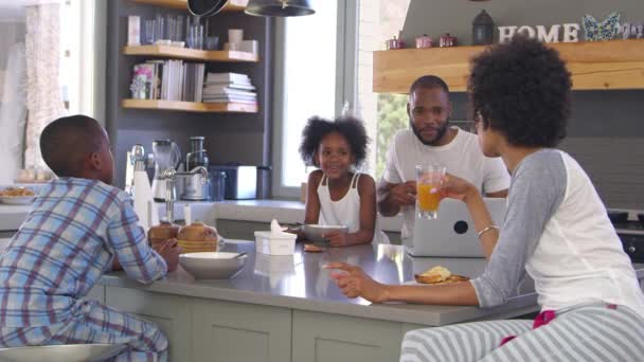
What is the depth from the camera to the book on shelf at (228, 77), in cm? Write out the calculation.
Edge pixels: (206, 77), (250, 79)
Real size across the line of sight ≈ 27.7 cm
Apparent size = sqrt((250 - 206)^2 + (79 - 77)^2) = 44 px
Focal length ≈ 950 px
Distance from the camera = focal length * real size / apparent size = 950 * 27.7 / 44 = 598.1 cm
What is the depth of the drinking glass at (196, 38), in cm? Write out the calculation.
Edge pixels: (195, 25), (195, 49)
Real size across the line of sight ≈ 14.7 cm
Apparent size = 49 - 25 = 24 px
Distance from the camera = focal length * real size / apparent size = 950 * 14.7 / 24 = 581.9 cm
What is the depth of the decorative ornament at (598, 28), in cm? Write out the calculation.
Edge pixels: (581, 26), (620, 26)
Real size across the line of sight ≈ 19.5 cm
Apparent size = 620 - 581 = 39 px
Distance from the camera = focal length * real size / apparent size = 950 * 19.5 / 39 = 475.0 cm
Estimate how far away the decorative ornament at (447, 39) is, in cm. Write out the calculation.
Edge pixels: (438, 40), (457, 40)
Real size across the line of sight ≈ 10.0 cm
Apparent size = 457 - 438 = 19 px
Distance from the camera = focal length * real size / apparent size = 950 * 10.0 / 19 = 500.0 cm
